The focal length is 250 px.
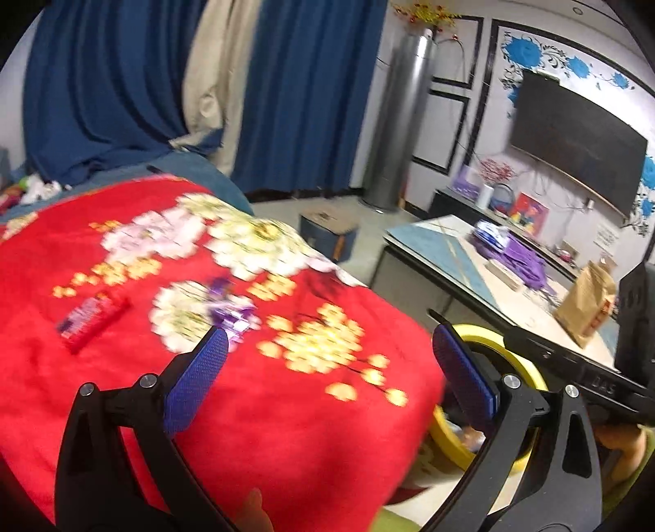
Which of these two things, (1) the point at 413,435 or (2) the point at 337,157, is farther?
(2) the point at 337,157

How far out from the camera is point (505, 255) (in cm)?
86.7

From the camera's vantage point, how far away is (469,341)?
376 millimetres

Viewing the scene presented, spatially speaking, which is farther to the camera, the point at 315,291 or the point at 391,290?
the point at 391,290

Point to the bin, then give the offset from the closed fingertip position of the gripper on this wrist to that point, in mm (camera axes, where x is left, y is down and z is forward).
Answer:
(479, 332), offset (-270, 92, 246)

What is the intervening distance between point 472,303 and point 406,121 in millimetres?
1885

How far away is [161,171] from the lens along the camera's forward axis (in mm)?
891

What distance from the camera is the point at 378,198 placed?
7.674ft

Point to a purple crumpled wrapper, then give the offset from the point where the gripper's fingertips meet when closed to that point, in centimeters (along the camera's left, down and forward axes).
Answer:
(231, 313), offset (9.6, 1.9, 10.8)

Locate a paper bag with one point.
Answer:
[586, 303]

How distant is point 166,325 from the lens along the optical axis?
20.3cm

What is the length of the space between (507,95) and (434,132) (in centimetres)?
84.7

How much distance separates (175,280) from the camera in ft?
0.836

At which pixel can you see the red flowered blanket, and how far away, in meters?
[287, 430], 0.146 meters

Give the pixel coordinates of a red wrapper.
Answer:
(92, 319)

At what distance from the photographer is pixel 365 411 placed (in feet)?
0.560

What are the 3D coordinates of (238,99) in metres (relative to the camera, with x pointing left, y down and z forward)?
(0.584, -1.064, 1.341)

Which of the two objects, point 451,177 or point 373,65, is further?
point 451,177

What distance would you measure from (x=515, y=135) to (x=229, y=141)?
86.87 inches

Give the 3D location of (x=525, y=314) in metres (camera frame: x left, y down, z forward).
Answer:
(-0.625, 0.171, 0.603)

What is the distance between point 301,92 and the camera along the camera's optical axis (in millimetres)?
1573

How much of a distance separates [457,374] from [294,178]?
209.1 centimetres
